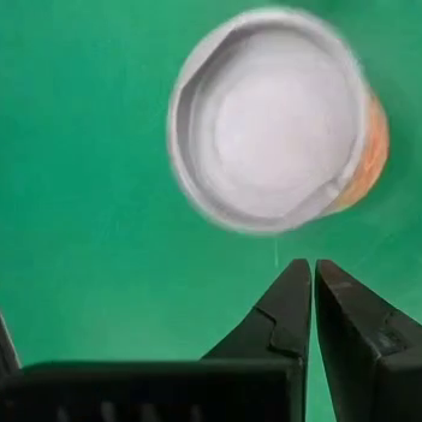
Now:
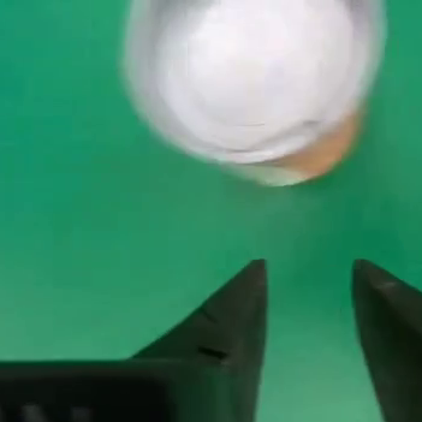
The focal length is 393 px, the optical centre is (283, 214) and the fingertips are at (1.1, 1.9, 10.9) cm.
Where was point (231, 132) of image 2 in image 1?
[271, 200]
